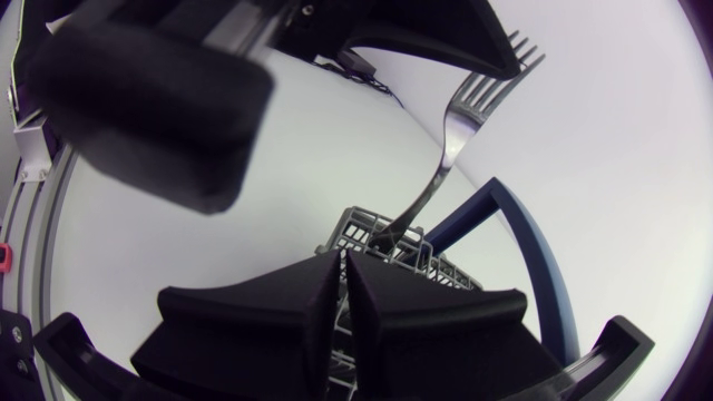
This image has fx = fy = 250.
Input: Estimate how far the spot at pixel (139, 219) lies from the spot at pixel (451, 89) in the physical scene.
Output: 82.8 centimetres
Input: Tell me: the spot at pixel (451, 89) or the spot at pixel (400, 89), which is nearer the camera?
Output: The spot at pixel (451, 89)
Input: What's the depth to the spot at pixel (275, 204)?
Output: 31.8 centimetres
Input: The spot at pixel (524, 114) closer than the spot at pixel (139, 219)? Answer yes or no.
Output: No
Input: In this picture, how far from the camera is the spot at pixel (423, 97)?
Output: 80.2 centimetres
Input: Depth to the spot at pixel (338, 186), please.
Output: 39.7 centimetres
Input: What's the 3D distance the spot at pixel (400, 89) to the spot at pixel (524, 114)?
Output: 47.0 centimetres
